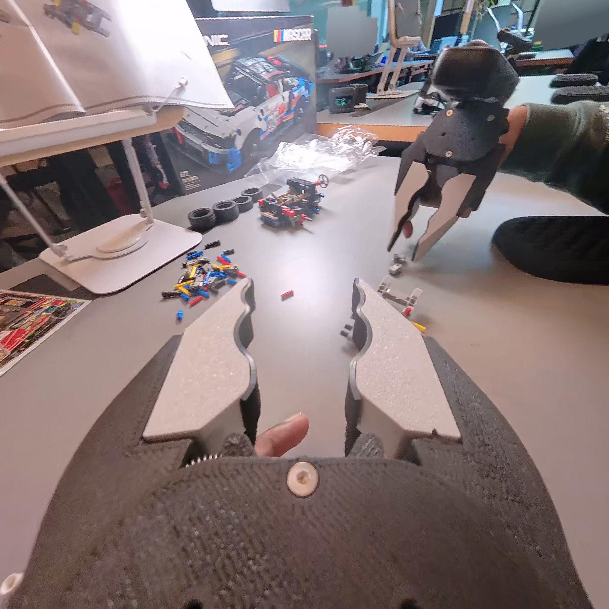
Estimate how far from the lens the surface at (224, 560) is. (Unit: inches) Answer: around 1.6 inches
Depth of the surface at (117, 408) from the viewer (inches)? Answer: around 2.6 inches
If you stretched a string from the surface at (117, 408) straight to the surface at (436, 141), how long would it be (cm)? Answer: around 34.9 centimeters
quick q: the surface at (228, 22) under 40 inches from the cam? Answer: yes
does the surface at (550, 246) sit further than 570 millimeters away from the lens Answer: no
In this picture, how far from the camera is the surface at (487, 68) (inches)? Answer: around 7.5 inches
